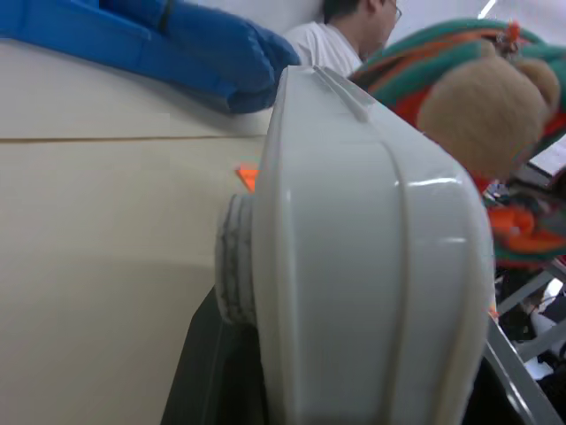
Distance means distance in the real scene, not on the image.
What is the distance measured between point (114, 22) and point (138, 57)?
4.9 cm

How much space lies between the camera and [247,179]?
380 mm

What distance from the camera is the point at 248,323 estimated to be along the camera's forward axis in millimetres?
60

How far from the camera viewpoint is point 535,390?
61mm

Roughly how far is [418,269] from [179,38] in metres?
0.463

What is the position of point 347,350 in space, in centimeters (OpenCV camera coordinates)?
(1.0, 2.1, 5.5)

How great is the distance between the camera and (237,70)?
433mm

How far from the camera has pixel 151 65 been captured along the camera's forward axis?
0.459m

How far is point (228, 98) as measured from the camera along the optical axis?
1.610 ft

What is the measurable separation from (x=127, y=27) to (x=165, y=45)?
0.047 m

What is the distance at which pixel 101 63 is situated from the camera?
43.1 cm

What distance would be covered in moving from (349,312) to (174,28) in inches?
18.18

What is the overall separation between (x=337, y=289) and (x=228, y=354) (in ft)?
0.074

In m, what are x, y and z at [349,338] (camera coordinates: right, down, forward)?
(0.011, 0.019, 0.055)

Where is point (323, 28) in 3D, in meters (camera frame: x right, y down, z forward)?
(0.114, -0.517, 0.967)

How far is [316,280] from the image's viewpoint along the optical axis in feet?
0.174

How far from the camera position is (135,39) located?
43.0cm

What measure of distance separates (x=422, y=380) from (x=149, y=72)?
50.1 centimetres
